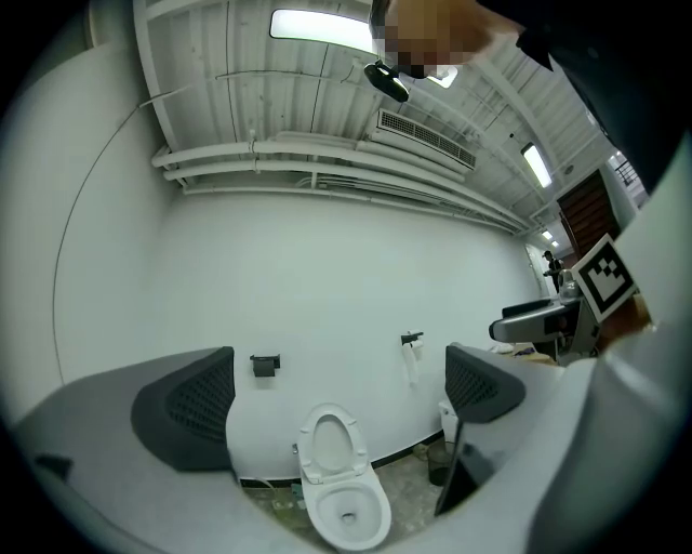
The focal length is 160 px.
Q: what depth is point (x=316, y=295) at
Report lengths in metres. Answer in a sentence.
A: In this image, the depth of point (x=316, y=295) is roughly 1.2m.
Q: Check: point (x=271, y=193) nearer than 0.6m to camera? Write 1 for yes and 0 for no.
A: 0
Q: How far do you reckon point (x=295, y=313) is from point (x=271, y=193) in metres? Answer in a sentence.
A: The distance from point (x=295, y=313) to point (x=271, y=193) is 1.2m.
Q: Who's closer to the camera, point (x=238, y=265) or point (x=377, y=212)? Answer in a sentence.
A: Of point (x=377, y=212) and point (x=238, y=265), the one nearer the lens is point (x=238, y=265).
